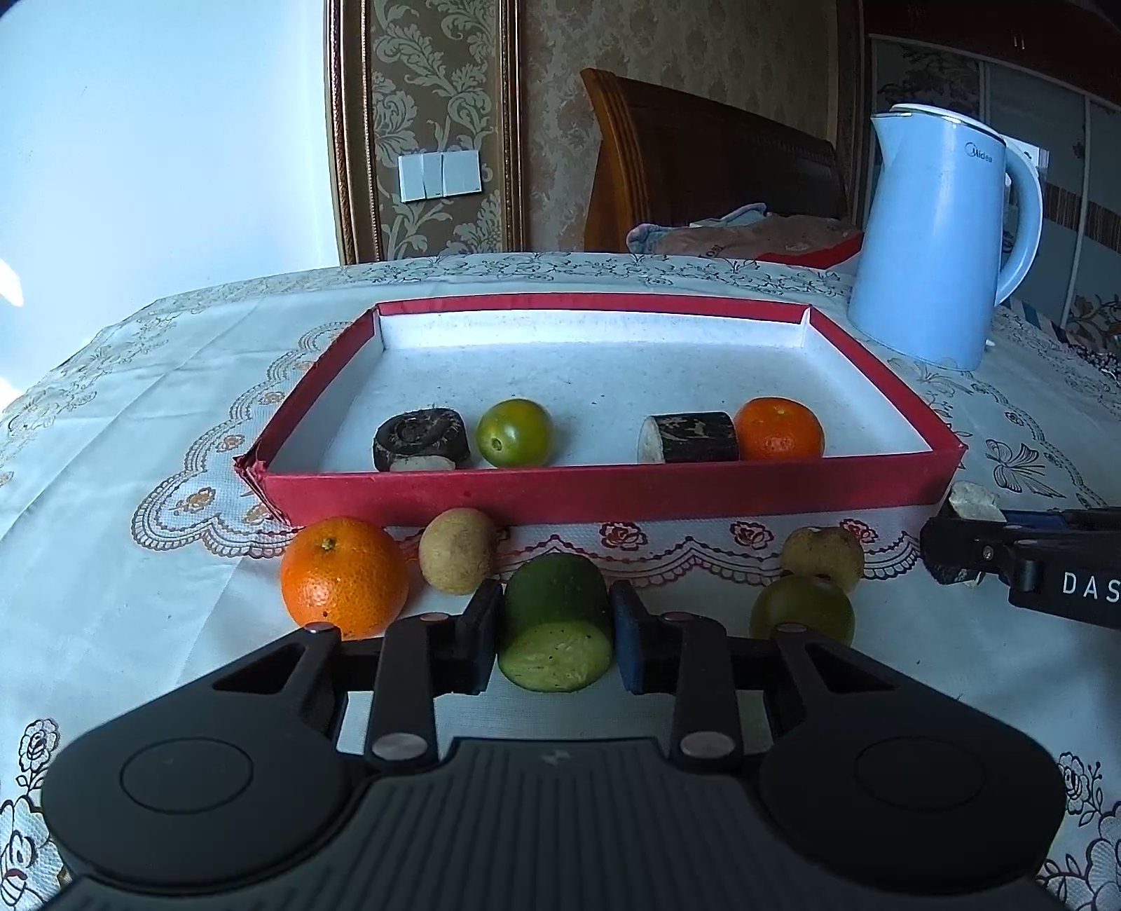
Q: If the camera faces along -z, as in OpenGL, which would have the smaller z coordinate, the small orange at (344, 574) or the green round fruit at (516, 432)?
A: the green round fruit
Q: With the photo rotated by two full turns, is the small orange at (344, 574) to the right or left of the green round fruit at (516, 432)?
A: left
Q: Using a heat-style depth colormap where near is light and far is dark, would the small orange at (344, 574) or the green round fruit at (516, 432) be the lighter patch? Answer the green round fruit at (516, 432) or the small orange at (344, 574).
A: the small orange
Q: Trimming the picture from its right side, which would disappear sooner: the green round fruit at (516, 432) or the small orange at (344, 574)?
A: the green round fruit
